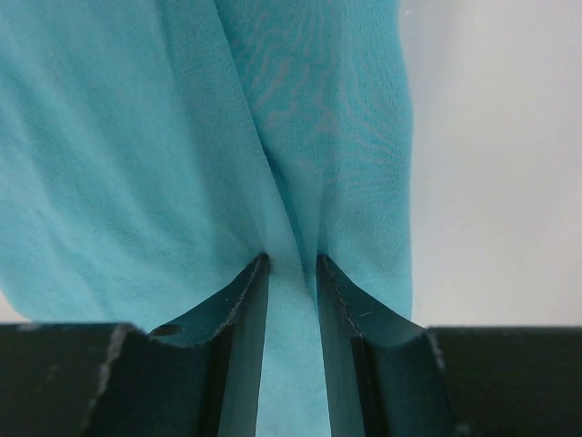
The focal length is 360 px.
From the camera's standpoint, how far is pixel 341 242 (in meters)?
0.148

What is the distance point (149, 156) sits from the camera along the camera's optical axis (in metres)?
0.130

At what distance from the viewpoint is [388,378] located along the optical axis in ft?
0.158

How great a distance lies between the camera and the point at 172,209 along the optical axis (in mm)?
142

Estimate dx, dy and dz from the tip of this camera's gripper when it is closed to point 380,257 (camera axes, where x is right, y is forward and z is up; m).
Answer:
(0.040, 0.004, 0.000)

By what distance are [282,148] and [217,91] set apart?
0.094 feet

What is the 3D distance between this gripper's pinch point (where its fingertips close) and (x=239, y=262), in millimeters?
22

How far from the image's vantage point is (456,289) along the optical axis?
0.168 m

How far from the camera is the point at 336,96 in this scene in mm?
117

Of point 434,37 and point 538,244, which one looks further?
point 538,244

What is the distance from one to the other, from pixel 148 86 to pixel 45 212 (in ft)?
0.232

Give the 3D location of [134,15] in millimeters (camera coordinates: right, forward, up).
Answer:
(-46, 104, 59)

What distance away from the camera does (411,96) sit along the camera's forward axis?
121 millimetres

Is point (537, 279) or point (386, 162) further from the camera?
point (537, 279)

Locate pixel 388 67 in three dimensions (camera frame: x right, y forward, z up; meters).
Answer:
(0.031, 0.114, 0.048)

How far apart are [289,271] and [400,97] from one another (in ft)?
0.269

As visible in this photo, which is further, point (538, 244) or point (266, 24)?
point (538, 244)

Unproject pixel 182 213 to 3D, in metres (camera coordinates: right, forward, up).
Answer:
(-0.043, 0.142, 0.002)

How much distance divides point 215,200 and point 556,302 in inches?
6.72

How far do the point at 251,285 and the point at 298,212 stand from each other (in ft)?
0.145

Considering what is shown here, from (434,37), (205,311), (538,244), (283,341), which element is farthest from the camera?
(283,341)

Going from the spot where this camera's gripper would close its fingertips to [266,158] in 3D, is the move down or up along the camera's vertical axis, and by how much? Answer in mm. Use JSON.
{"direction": "up", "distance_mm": 38}

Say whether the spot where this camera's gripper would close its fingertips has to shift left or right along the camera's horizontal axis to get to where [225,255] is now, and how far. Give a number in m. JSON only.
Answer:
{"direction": "left", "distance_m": 0.027}

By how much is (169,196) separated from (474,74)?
11.7cm

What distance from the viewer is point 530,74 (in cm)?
11.6

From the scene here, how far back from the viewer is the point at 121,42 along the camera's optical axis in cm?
10.9

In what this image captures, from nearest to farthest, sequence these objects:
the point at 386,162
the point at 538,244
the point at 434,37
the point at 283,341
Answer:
the point at 434,37
the point at 386,162
the point at 538,244
the point at 283,341
